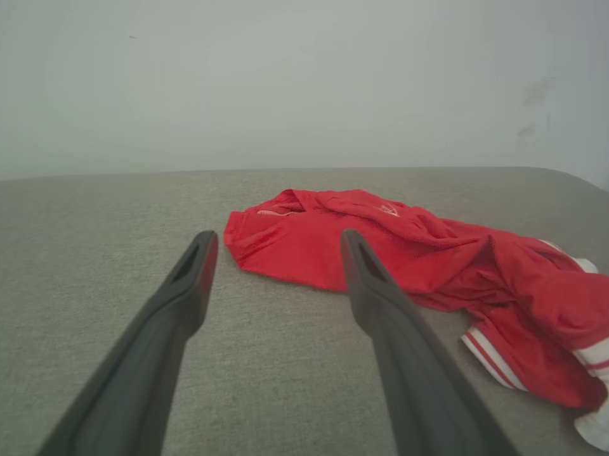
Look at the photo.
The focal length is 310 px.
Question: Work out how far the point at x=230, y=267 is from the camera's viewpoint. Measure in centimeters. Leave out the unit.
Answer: 28.5

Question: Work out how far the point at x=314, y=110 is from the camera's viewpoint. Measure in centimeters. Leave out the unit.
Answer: 60.6

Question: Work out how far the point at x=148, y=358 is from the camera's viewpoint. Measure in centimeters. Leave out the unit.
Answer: 6.2

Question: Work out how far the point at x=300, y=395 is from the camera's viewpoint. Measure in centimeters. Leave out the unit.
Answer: 20.8

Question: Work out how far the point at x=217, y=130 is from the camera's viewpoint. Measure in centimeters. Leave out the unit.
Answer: 58.3

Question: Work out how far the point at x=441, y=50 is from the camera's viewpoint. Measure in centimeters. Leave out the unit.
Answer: 59.8

